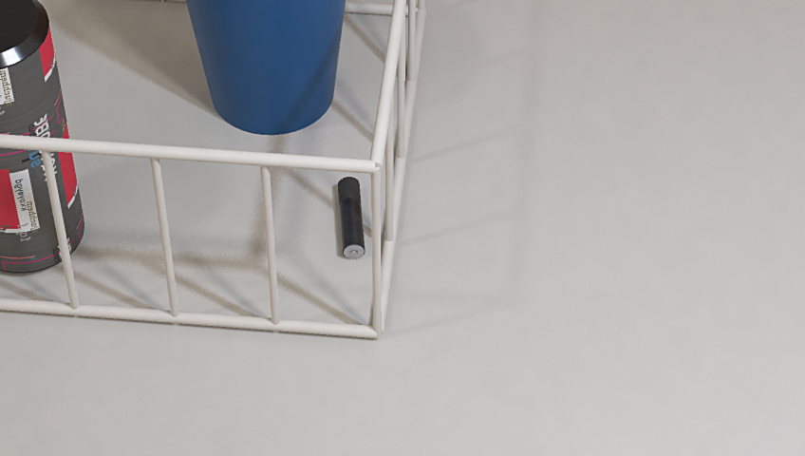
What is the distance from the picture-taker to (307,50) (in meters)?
0.914

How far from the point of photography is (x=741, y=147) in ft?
3.119

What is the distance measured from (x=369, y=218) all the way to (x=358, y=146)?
0.048 meters

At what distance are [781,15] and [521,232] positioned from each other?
210 millimetres

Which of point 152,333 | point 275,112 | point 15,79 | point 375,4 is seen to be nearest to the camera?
point 15,79

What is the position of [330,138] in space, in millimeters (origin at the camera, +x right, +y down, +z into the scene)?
(-35, -44, 955)

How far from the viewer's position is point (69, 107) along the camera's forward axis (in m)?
0.969

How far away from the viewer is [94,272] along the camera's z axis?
89.5 cm

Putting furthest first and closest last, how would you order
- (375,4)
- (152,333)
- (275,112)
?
(375,4), (275,112), (152,333)

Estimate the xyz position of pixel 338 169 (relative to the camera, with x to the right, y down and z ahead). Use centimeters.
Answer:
(-2.6, -2.4, 78.8)

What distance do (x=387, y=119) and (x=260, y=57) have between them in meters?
0.125

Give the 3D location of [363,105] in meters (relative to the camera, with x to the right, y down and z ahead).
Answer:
(-0.020, -0.061, 0.970)

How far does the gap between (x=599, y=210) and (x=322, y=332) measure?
152mm

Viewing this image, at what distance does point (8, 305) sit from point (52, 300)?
0.021 meters

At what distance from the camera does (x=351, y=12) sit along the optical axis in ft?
3.340

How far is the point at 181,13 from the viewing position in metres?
1.017

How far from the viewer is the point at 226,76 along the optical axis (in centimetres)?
92.9

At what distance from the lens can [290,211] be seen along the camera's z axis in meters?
0.921

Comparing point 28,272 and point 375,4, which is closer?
point 28,272

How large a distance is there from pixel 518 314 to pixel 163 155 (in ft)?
0.612

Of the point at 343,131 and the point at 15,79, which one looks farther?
the point at 343,131

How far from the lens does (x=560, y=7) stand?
1021 mm
